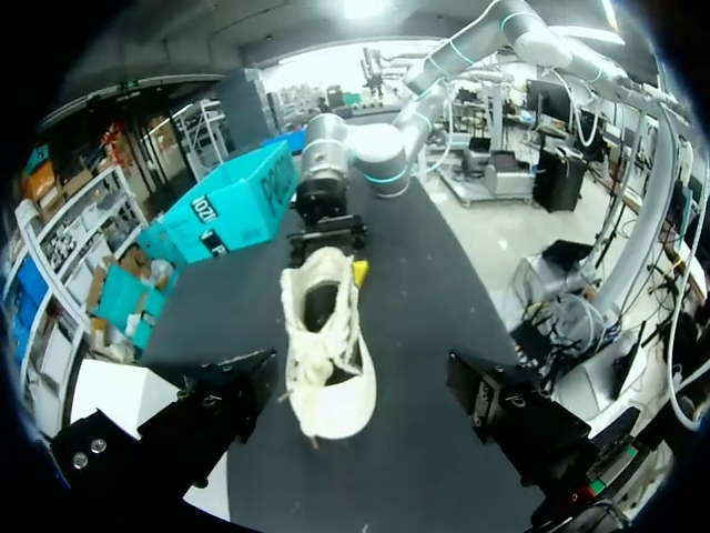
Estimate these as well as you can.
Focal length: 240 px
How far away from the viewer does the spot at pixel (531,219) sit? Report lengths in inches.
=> Maybe 61.2 in.
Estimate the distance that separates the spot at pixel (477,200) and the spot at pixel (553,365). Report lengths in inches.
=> 57.5 in or so.
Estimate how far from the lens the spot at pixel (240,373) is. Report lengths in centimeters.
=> Depth: 7.3 cm.
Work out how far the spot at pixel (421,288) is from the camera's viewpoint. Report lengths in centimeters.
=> Looks like 34.0 cm.
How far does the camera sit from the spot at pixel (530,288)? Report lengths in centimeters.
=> Somewhere near 83.4 cm.
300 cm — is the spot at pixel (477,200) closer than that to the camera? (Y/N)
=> Y.
